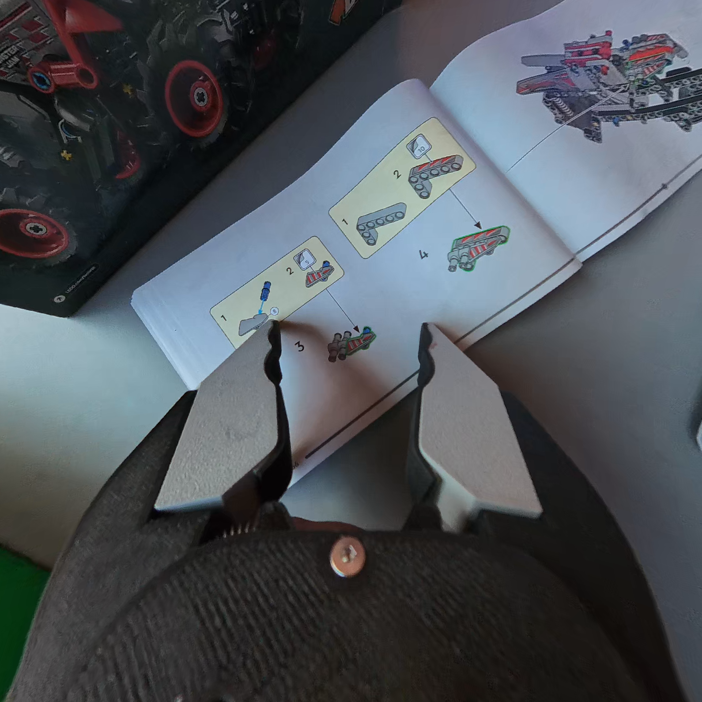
- What depth does the camera see the spot at pixel (x=12, y=291) at? I need it in cm. Answer in JSON.
- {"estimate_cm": 12.4}
- Judge whether the spot at pixel (x=544, y=486) lies more than 3.4 cm away from the camera. Answer in JSON.
- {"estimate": true}
- The spot at pixel (x=603, y=442) closer than 10 cm to the lens? Answer in JSON.
- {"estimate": false}
- Based on this photo, what's the distance between the spot at pixel (x=365, y=543) and the spot at pixel (x=603, y=442)? I need it in cm. Answer in JSON.
- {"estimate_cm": 15.7}
